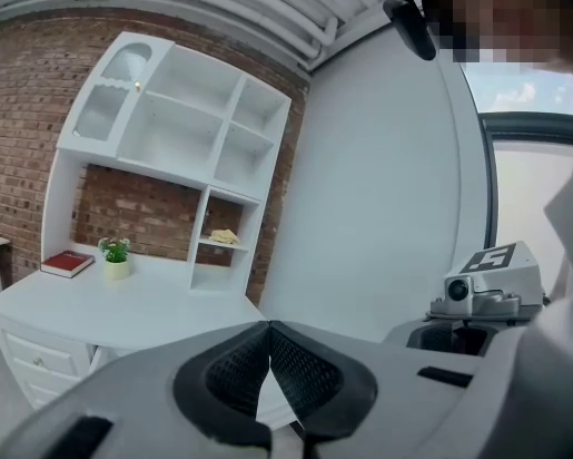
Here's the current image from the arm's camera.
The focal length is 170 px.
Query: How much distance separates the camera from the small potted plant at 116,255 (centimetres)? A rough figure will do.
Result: Around 51cm.
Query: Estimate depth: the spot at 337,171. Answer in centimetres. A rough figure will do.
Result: Around 96cm.
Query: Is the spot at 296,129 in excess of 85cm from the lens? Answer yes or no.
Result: Yes.
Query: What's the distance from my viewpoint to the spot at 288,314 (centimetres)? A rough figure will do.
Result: Around 100cm.
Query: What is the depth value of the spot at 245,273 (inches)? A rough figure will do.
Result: Around 33in.
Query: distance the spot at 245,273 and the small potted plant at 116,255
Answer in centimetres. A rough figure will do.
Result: Around 63cm.
